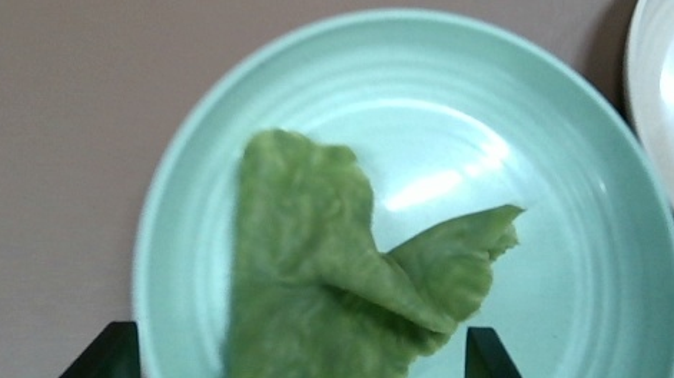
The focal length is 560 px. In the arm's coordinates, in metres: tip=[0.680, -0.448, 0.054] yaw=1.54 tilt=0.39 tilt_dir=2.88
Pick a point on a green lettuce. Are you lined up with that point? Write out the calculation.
Green lettuce: pixel (335, 315)
Where the gripper would land: (300, 346)
Gap right in the picture ≈ 0.013 m
Gap up in the picture ≈ 0.010 m
Picture right, in the arm's axes = (cos(yaw), sin(yaw)) = (cos(1.54), sin(1.54)) = (0.031, 1.000)
Picture up, in the arm's axes = (-sin(yaw), cos(yaw)) = (-1.000, 0.031)
Move = gap right · picture right + gap up · picture up = 0.013 · (0.031, 1.000) + 0.010 · (-1.000, 0.031) = (-0.010, 0.013) m
New position = tip + move = (0.680, -0.448) + (-0.010, 0.013) = (0.670, -0.435) m
Length of the move = √((-0.010)² + 0.013²) = 0.016 m
Lined up (within 0.02 m)? 0.016 < 0.02, so yes
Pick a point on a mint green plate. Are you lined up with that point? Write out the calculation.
Mint green plate: pixel (462, 119)
Where the gripper would land: (300, 346)
Gap right in the picture ≈ 0.067 m
Gap up in the picture ≈ 0.087 m
Picture right, in the arm's axes = (cos(yaw), sin(yaw)) = (cos(1.54), sin(1.54)) = (0.031, 1.000)
Picture up, in the arm's axes = (-sin(yaw), cos(yaw)) = (-1.000, 0.031)
Move = gap right · picture right + gap up · picture up = 0.067 · (0.031, 1.000) + 0.087 · (-1.000, 0.031) = (-0.085, 0.070) m
New position = tip + move = (0.680, -0.448) + (-0.085, 0.070) = (0.595, -0.378) m
Length of the move = √((-0.085)² + 0.070²) = 0.110 m
Lined up (within 0.02 m)? 0.110 ≥ 0.02, so no
